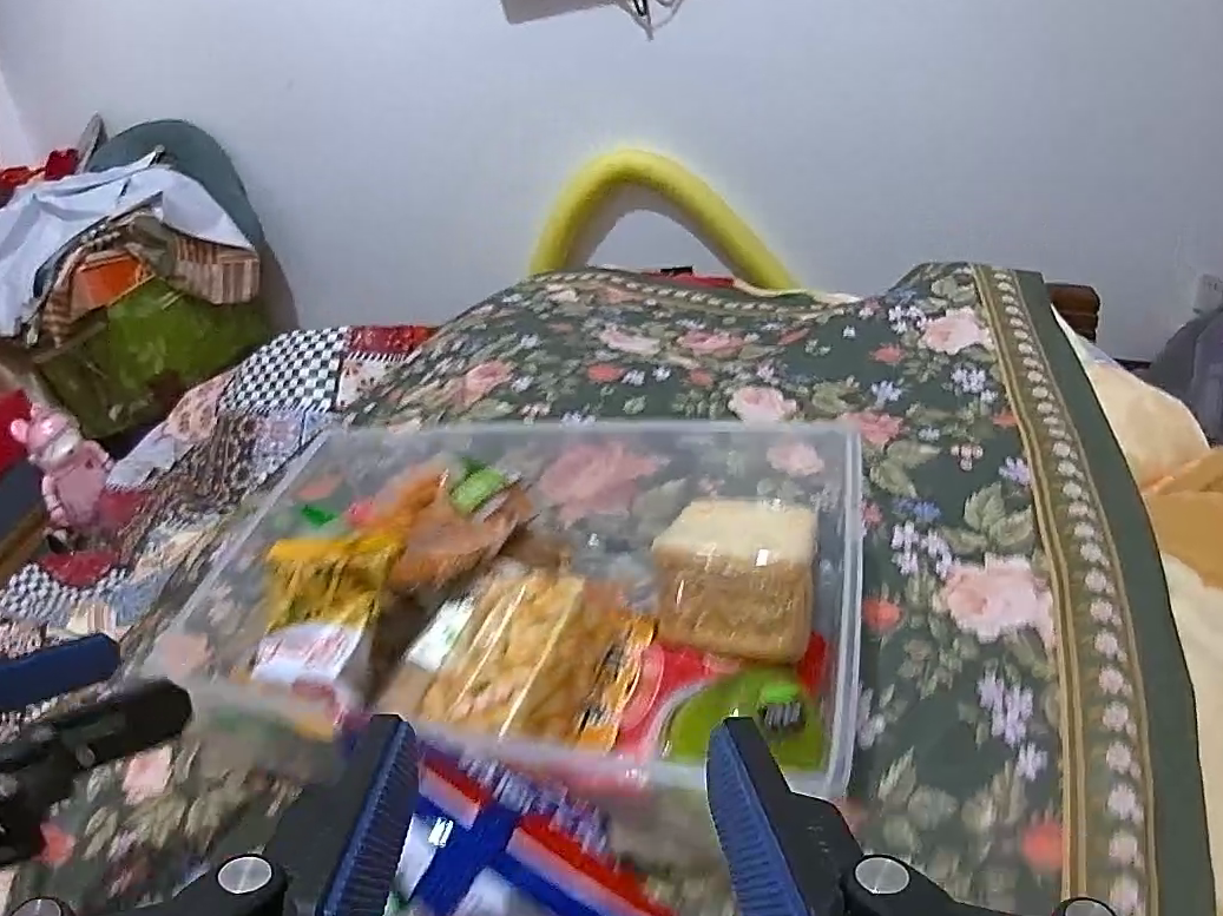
Please work out how wide the wrapped cake block is. I need it in mm.
54 millimeters.
Distance from camera: which is greater, the floral bedspread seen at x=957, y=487 or the wrapped cake block?
The floral bedspread.
Which is farther from the spot the photo was taken from, the yellow foam tube or the yellow packet?
The yellow foam tube.
